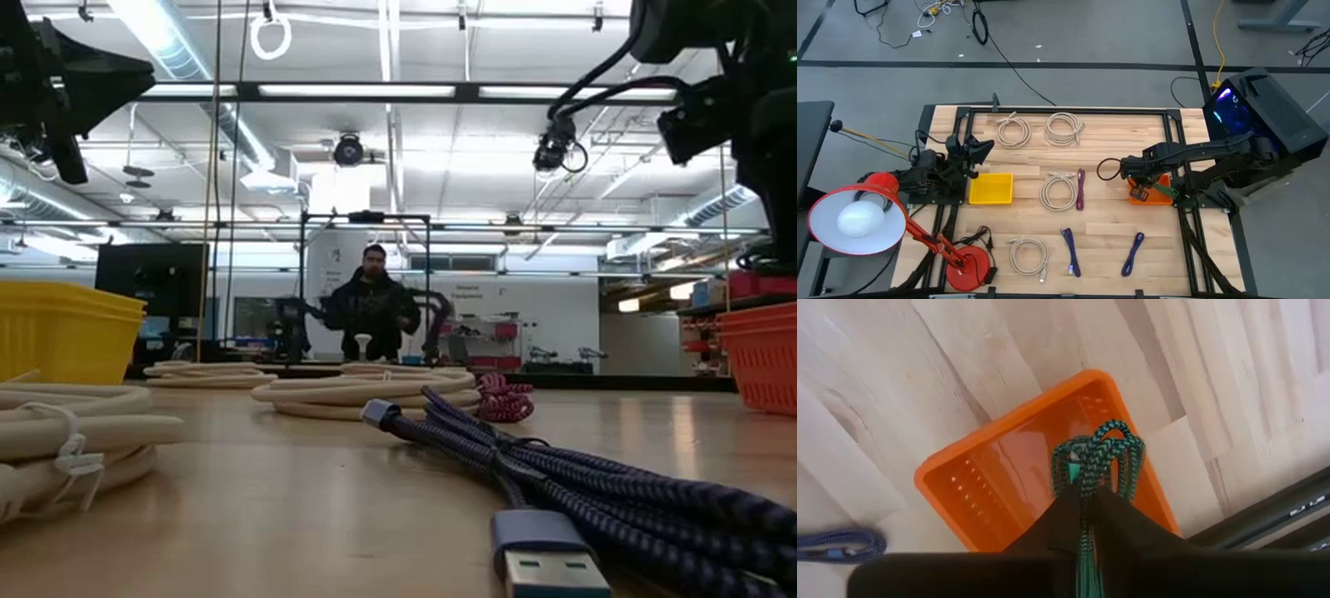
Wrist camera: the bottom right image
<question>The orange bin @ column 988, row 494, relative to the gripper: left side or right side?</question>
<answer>Left</answer>
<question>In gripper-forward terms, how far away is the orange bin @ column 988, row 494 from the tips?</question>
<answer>0.077 meters</answer>
